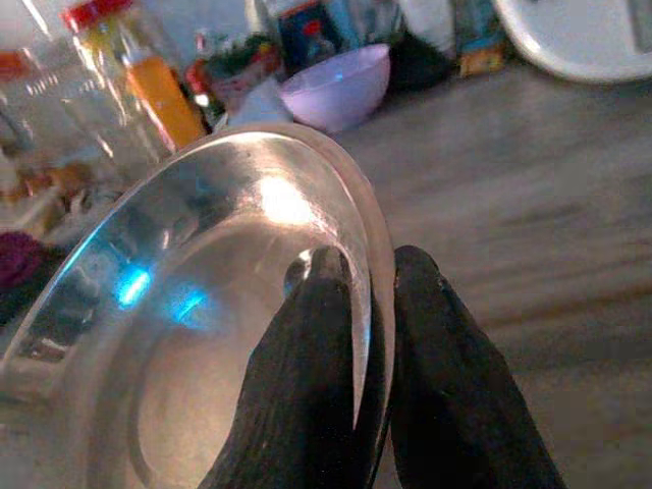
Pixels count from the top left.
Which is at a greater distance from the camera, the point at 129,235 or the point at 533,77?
That would be the point at 533,77.
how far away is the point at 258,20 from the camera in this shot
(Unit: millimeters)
Approximately 516 mm.
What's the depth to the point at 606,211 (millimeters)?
About 203 mm from the camera.
